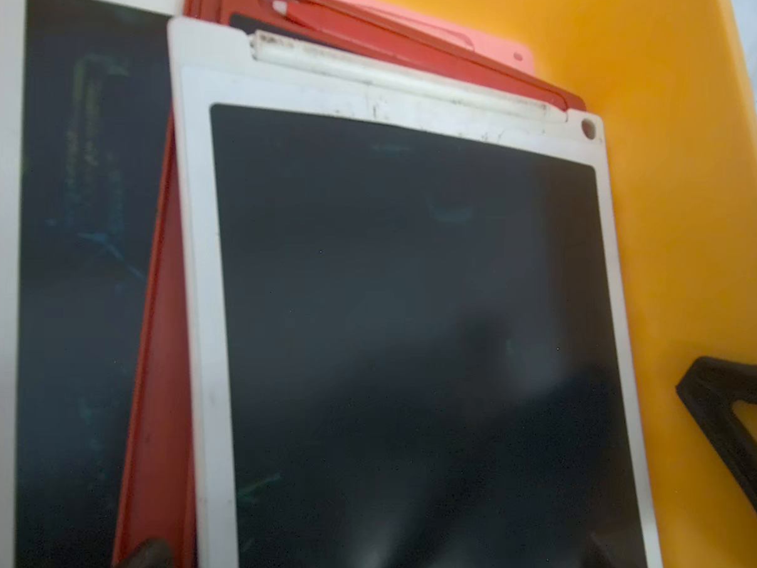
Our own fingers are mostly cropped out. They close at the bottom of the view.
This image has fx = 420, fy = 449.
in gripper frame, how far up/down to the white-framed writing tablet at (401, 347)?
1.2 in up
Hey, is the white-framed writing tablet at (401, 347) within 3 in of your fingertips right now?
Yes
